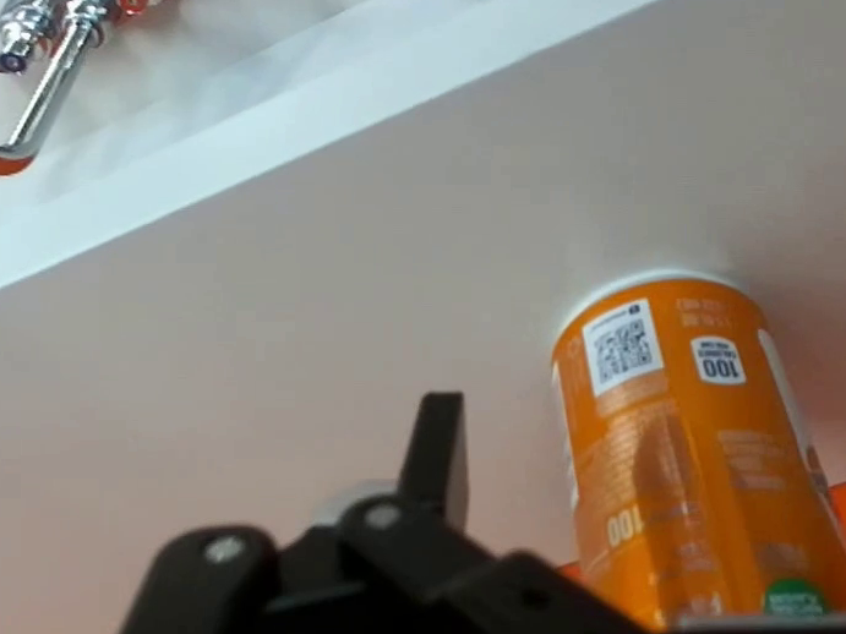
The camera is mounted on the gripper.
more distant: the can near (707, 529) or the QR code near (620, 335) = QR code
